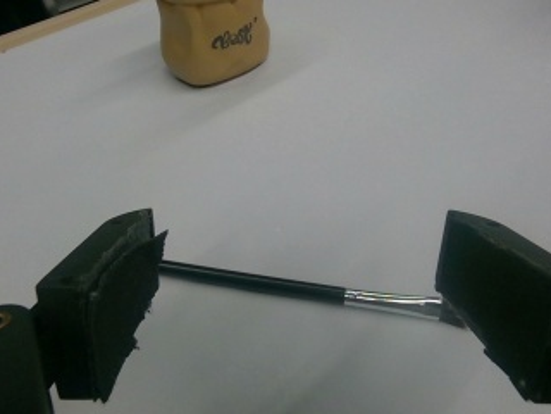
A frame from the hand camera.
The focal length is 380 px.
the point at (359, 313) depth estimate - 17 centimeters
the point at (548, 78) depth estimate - 28 centimeters
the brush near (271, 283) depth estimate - 18 centimeters
